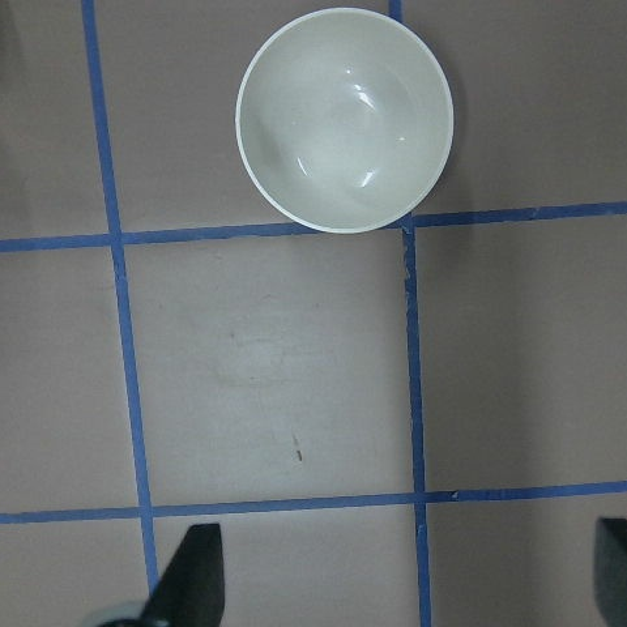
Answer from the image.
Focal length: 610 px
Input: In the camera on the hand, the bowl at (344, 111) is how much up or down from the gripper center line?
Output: Up: 7.2 inches
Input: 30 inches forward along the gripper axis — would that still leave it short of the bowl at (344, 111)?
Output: No
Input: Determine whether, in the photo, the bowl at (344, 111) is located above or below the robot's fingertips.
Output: Above
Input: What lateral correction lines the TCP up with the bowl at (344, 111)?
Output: Left: 1.0 inches
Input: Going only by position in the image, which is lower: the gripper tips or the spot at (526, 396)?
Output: The gripper tips
